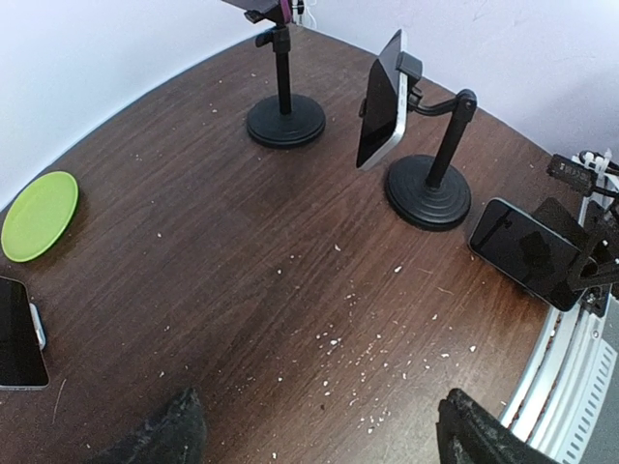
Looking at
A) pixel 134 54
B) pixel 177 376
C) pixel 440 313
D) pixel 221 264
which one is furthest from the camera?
pixel 134 54

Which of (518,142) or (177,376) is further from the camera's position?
(518,142)

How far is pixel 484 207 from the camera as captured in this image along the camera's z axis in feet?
1.266

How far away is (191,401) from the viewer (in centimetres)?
8.5

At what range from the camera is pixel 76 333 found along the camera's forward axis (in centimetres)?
28.6

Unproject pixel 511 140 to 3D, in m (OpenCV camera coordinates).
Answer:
(0.321, -0.169, 0.459)

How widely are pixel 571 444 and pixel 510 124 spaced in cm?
54.9

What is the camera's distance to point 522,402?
0.873 feet

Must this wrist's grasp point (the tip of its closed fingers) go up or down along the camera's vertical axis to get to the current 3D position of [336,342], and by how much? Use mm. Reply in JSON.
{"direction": "down", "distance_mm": 43}

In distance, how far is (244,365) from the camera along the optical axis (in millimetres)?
285

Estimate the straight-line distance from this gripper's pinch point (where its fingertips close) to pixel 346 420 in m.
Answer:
0.203

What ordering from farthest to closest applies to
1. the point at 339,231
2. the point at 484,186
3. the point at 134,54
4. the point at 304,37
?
1. the point at 304,37
2. the point at 134,54
3. the point at 484,186
4. the point at 339,231

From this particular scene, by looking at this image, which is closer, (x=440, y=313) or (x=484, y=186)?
(x=440, y=313)

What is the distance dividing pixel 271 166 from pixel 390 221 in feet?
0.538

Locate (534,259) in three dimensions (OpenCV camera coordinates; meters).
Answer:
(0.235, 0.019, 0.300)

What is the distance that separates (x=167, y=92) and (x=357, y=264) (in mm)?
447

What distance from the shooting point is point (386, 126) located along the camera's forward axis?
241 millimetres

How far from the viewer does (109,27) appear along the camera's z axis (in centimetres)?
37.4

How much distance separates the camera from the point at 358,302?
320mm

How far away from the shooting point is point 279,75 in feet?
1.227

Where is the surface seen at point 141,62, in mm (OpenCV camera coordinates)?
(-317, -322, 465)

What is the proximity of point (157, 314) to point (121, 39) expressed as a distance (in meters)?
0.458

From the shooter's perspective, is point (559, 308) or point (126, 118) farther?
point (126, 118)

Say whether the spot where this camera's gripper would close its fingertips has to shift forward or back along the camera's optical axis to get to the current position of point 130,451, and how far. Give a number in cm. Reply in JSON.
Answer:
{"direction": "back", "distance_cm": 3.8}

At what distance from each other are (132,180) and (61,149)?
0.690 feet

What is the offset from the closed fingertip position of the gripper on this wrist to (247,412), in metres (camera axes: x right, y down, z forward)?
(-0.066, 0.102, 0.171)

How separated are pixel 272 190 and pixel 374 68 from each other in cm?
18.5
